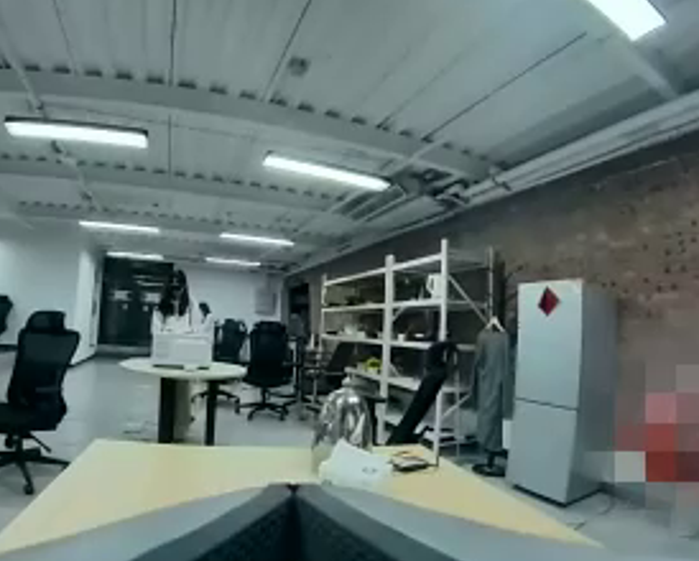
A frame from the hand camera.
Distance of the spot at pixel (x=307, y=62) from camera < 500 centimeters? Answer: Yes.
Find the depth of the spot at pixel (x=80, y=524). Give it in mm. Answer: 461 millimeters.
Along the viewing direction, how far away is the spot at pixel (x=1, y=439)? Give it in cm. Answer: 211.8 centimeters.
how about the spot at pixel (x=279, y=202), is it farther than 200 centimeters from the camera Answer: Yes.
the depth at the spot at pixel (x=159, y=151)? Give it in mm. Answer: 3520 millimeters.
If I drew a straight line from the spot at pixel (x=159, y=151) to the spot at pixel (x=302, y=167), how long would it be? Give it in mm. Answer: 1599 millimeters.
